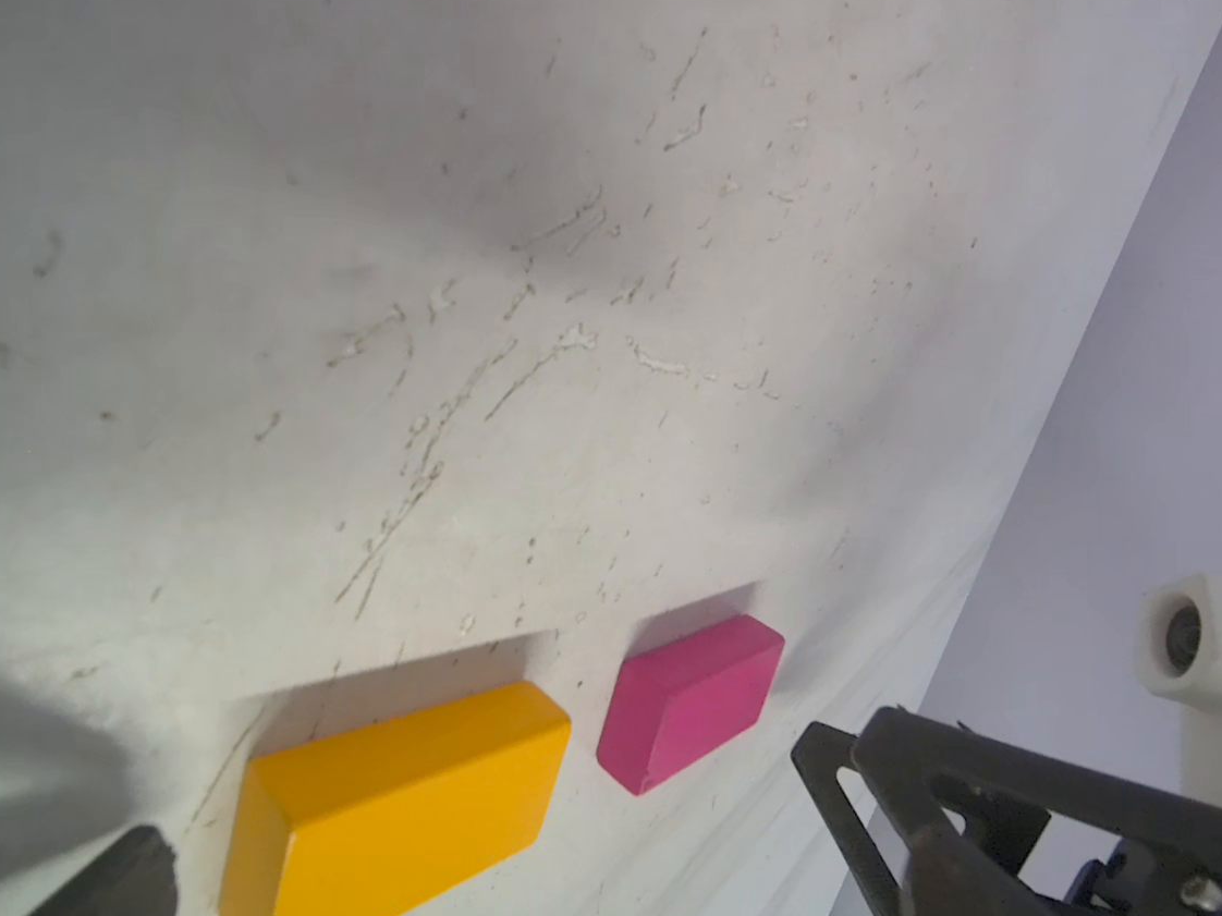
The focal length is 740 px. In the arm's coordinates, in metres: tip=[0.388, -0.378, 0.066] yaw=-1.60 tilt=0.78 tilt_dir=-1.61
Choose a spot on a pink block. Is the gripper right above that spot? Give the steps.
Pink block: pixel (691, 692)
Going straight down, the gripper lands at: (365, 686)
Error right in the image ≈ 0.077 m
Error up in the image ≈ -0.043 m
Image right, in the arm's axes = (cos(yaw), sin(yaw)) = (cos(-1.60), sin(-1.60)) = (-0.029, -1.000)
Image up, in the arm's axes = (-sin(yaw), cos(yaw)) = (1.000, -0.029)
Move = error right * image right + error up * image up = 0.077 * (-0.029, -1.000) + (-0.043) * (1.000, -0.029) = (-0.045, -0.076) m
Target = tip + move = (0.388, -0.378) + (-0.045, -0.076) = (0.343, -0.454) m
Distance to move = sqrt((-0.045)^2 + (-0.076)^2) = 0.088 m
Lined up (within 0.02 m)? 0.088 >= 0.02, so no
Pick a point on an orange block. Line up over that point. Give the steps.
Orange block: pixel (379, 814)
Going straight down, the gripper lands at: (365, 686)
Error right in the image ≈ -0.008 m
Error up in the image ≈ -0.009 m
Image right, in the arm's axes = (cos(yaw), sin(yaw)) = (cos(-1.60), sin(-1.60)) = (-0.029, -1.000)
Image up, in the arm's axes = (-sin(yaw), cos(yaw)) = (1.000, -0.029)
Move = error right * image right + error up * image up = -0.008 * (-0.029, -1.000) + (-0.009) * (1.000, -0.029) = (-0.009, 0.008) m
Target = tip + move = (0.388, -0.378) + (-0.009, 0.008) = (0.379, -0.370) m
Distance to move = sqrt((-0.009)^2 + 0.008^2) = 0.012 m
Already lined up (within 0.02 m)? 0.012 < 0.02, so yes
